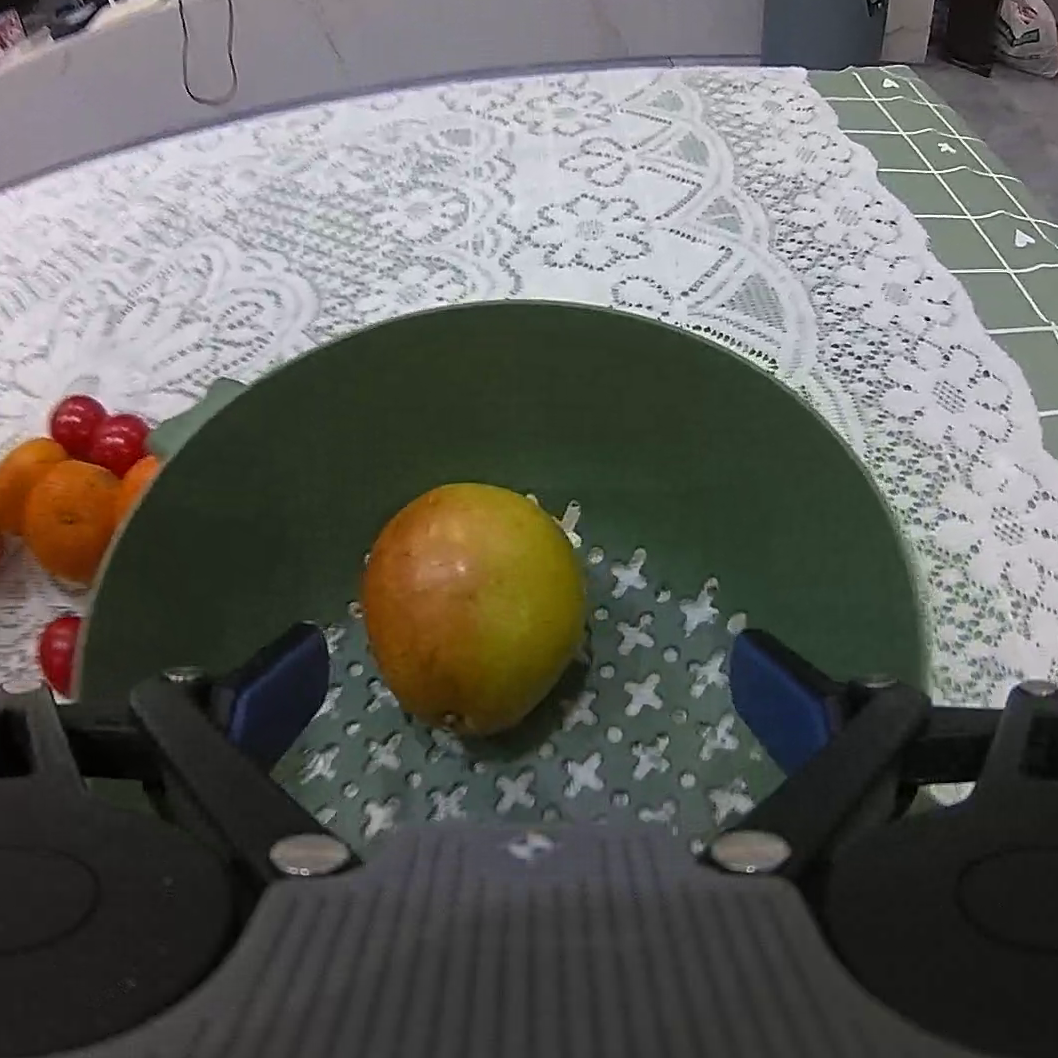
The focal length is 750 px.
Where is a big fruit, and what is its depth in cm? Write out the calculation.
Position in the image: (473, 597)
Opposite edges: (429, 492), (520, 719)
Apparent size = sqrt((520 - 429)^2 + (719 - 492)^2) = 245 px
Real size: about 6.7 cm
Depth = focal length * real size / apparent size = 750 * 6.7 / 245 = 20.5 cm
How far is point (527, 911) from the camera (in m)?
0.05
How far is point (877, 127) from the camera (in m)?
0.43
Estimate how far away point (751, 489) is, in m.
0.20
